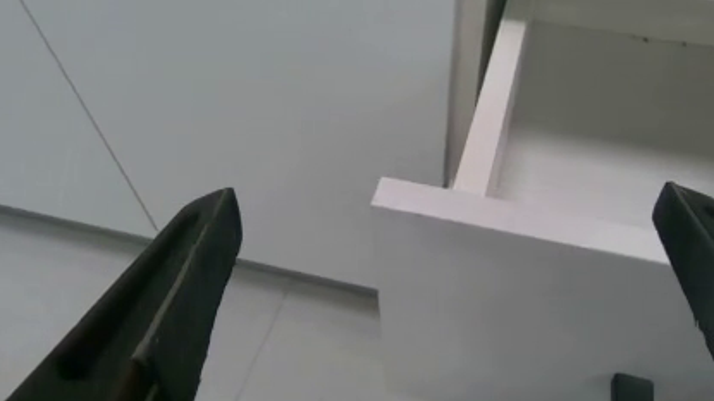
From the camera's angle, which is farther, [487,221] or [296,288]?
[296,288]

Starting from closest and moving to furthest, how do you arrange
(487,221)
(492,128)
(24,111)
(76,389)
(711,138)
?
(76,389) → (487,221) → (492,128) → (711,138) → (24,111)

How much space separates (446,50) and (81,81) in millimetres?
365

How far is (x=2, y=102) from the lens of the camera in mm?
641

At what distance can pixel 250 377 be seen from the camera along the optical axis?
0.70 m

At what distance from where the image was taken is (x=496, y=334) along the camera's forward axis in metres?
0.29

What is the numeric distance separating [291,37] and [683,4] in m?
0.40

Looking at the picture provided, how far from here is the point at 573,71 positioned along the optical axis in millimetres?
554

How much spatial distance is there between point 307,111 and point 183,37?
0.12 m

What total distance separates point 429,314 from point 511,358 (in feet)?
0.19

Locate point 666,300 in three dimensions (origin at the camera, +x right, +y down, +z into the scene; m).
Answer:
(0.132, 0.043, 0.228)

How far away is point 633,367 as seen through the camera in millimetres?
272

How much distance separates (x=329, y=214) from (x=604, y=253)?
0.40 m

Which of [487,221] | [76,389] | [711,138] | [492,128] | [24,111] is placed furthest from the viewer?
[24,111]

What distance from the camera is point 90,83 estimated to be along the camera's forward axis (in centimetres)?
57.0

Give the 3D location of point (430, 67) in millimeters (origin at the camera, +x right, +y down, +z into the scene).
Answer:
(56, -99, 428)

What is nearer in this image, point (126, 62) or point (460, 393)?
point (460, 393)

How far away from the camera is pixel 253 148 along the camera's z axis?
56.3 cm

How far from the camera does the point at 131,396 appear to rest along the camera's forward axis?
0.265ft

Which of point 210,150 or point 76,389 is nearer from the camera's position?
point 76,389

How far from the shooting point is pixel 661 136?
0.49 m

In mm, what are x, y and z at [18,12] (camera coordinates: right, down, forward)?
(-296, -163, 530)
